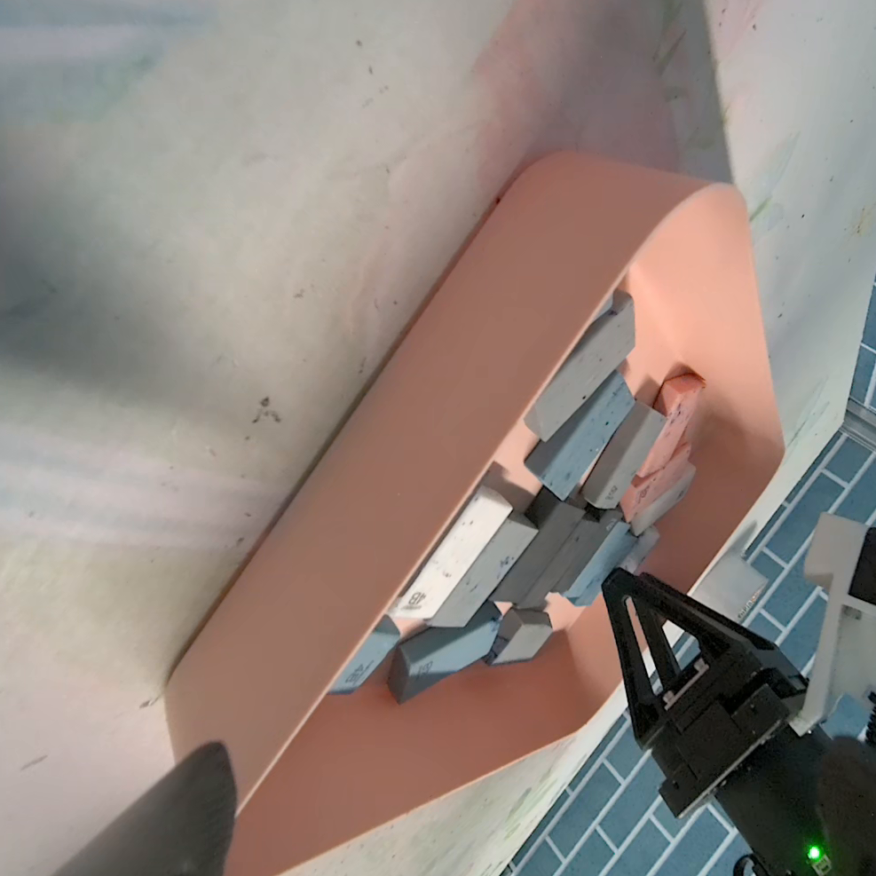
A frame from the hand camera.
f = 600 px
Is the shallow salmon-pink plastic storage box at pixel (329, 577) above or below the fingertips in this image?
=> Above
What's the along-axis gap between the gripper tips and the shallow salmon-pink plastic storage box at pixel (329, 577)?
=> 1.3 inches
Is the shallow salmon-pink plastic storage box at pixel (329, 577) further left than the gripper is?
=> Yes
